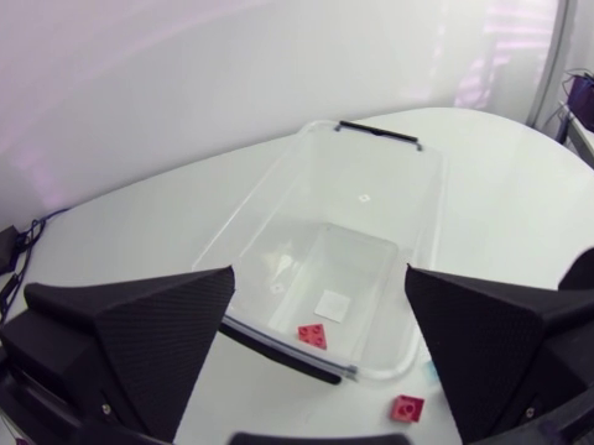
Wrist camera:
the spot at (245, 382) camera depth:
31.2 cm.
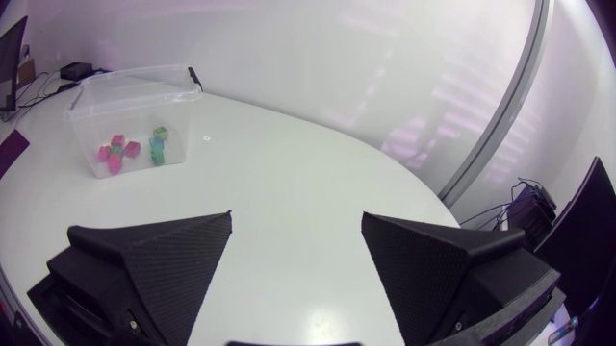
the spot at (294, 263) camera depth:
34.2 cm.
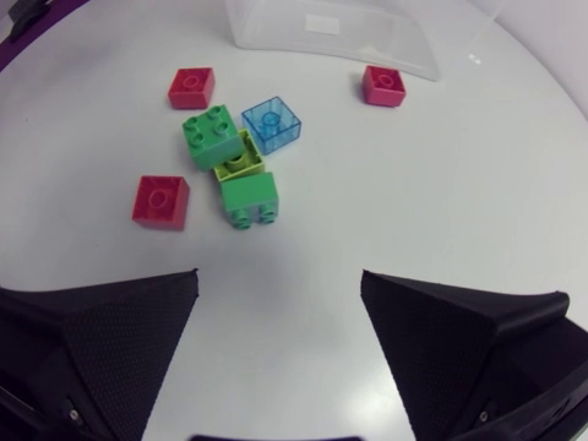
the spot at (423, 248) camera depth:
18.8 cm.
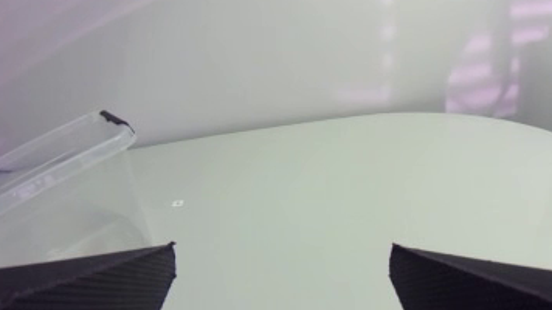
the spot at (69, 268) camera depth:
6.8 cm.
